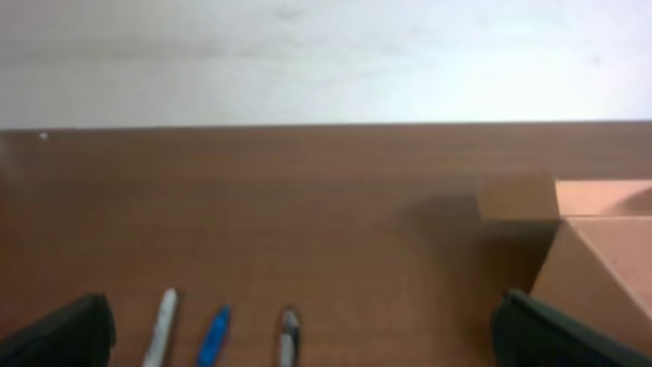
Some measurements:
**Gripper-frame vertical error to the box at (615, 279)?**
0.084 meters down.

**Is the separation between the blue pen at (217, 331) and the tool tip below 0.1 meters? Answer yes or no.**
No.

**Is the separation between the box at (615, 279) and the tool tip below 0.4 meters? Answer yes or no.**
Yes.

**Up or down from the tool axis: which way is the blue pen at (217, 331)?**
Down.

